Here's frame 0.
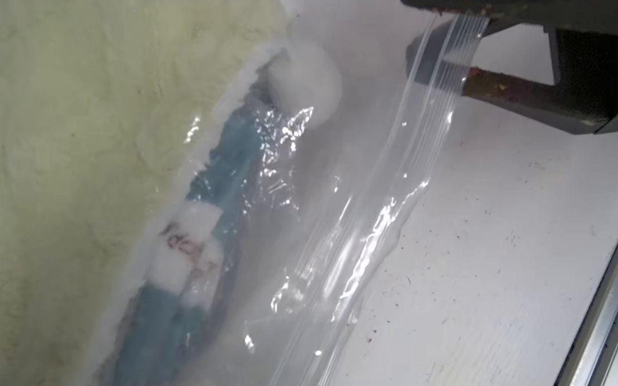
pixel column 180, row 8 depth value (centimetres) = 17.4
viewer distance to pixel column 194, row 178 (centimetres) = 16.7
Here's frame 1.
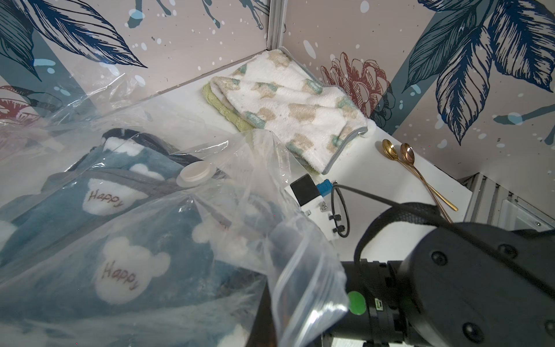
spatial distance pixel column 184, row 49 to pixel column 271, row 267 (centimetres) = 60.6
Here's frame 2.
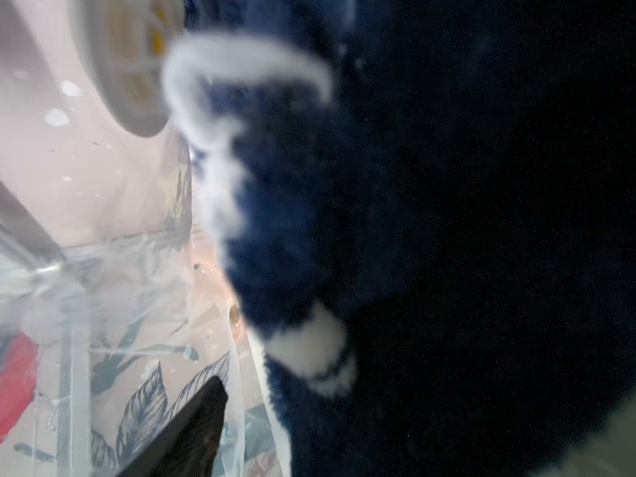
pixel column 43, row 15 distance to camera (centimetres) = 34.2
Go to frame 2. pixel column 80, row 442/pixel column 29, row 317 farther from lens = pixel column 29, row 317
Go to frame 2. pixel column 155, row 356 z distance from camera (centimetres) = 62.8
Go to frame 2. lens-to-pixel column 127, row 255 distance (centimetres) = 71.0
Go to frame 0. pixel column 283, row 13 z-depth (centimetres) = 18.6
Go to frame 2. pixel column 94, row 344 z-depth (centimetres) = 60.8
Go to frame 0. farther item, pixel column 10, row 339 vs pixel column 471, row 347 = pixel column 471, row 347
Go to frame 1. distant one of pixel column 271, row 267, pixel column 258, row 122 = pixel column 258, row 122
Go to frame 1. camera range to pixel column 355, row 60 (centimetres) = 56.8
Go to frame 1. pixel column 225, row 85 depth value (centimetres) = 43.9
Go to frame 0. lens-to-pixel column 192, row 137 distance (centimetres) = 16.0
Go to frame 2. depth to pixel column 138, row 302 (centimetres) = 66.9
